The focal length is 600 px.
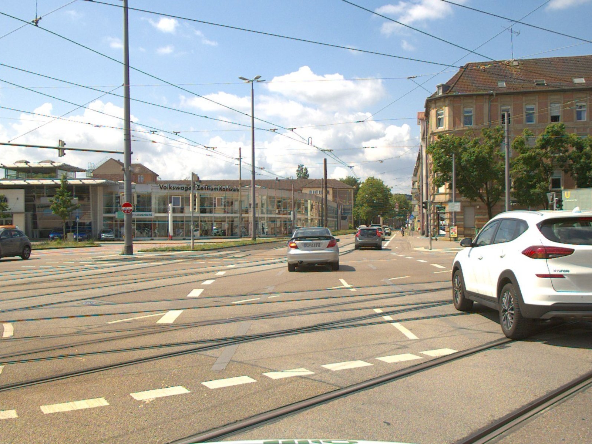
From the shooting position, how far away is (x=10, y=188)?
7764cm

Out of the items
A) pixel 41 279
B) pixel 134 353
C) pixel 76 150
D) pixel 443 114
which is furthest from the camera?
pixel 443 114

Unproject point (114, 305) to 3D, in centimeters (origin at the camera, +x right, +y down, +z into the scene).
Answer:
(-347, 151, 1132)

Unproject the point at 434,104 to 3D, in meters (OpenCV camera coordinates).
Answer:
(16.12, -12.97, 69.79)

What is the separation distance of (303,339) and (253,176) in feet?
153

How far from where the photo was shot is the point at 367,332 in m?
8.13

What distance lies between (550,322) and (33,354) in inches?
249

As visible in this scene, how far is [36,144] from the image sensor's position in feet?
108

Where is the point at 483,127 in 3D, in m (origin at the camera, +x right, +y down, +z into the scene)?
(17.43, -8.41, 56.03)

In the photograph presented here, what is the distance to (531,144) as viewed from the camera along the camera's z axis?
2639 inches

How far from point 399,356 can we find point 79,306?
6773mm

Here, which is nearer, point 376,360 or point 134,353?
point 376,360

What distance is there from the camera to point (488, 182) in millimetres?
67418

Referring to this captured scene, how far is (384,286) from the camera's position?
14306 millimetres

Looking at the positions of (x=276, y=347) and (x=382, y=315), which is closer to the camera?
(x=276, y=347)

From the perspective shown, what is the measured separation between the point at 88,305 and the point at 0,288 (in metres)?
5.08

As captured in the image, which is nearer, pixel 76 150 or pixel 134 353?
pixel 134 353

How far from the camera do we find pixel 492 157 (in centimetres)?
6753

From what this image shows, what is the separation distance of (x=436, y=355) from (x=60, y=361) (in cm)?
419

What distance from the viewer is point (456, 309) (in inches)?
414

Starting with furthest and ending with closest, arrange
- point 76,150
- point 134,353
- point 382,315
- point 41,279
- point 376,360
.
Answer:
point 76,150 → point 41,279 → point 382,315 → point 134,353 → point 376,360

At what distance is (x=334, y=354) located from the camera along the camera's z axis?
6.84 metres

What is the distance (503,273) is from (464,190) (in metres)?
54.7
